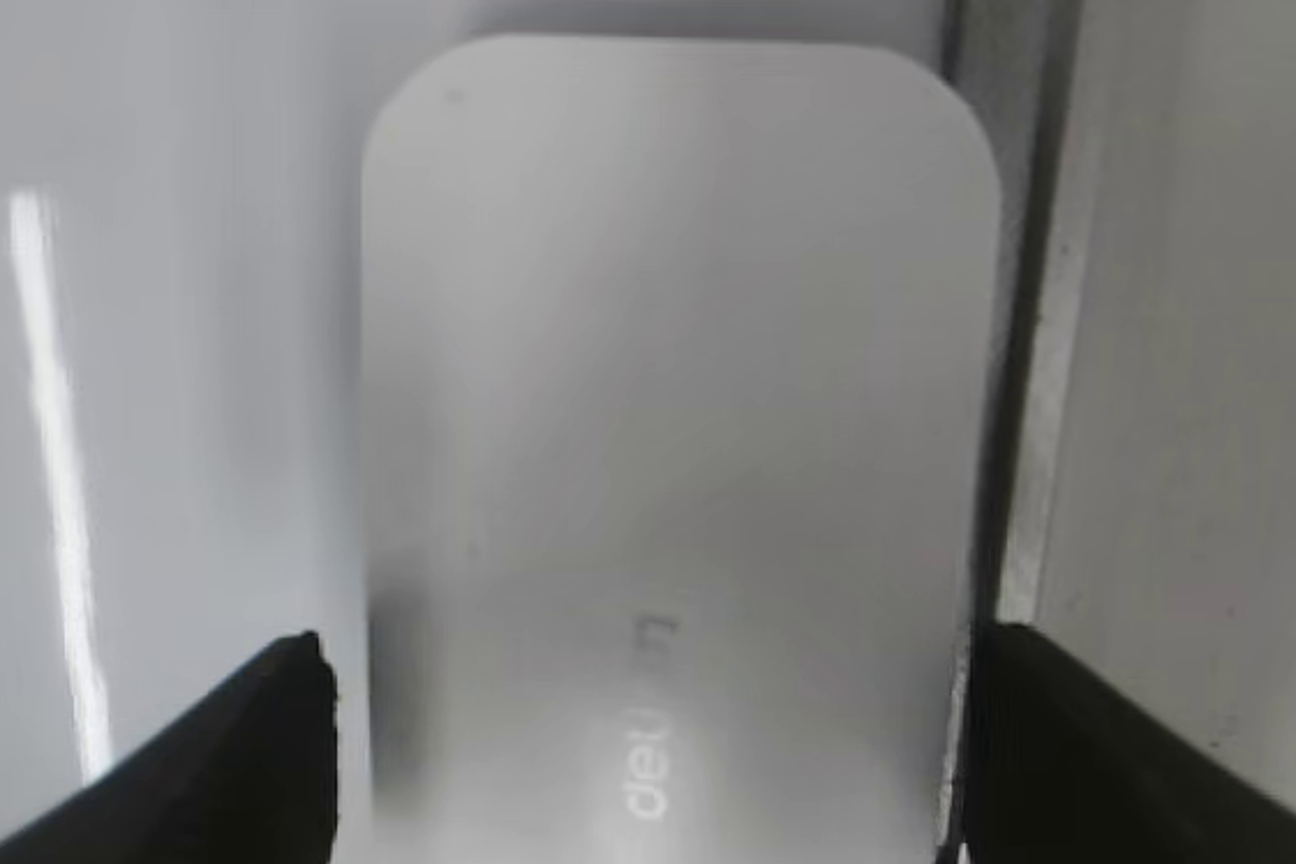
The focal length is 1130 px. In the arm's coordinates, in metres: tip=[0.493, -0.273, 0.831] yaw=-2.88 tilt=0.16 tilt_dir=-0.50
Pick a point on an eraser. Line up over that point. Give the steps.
Eraser: at (675, 555)
Spot straight below the gripper: (648, 691)
Offset right in the picture ≈ 0.003 m
Offset up in the picture ≈ 0.016 m
Picture right, in the arm's axes = (cos(yaw), sin(yaw)) = (cos(-2.88), sin(-2.88)) = (-0.966, -0.259)
Picture up, in the arm's axes = (-sin(yaw), cos(yaw)) = (0.259, -0.966)
Move = offset right × picture right + offset up × picture up = 0.003 × (-0.966, -0.259) + 0.016 × (0.259, -0.966) = (0.001, -0.016) m
Goal = tip + move = (0.493, -0.273) + (0.001, -0.016) = (0.494, -0.289) m
Distance to move = √(0.001² + (-0.016)²) = 0.016 m
Lined up to begin with (within 0.02 m)? 0.016 < 0.02, so yes
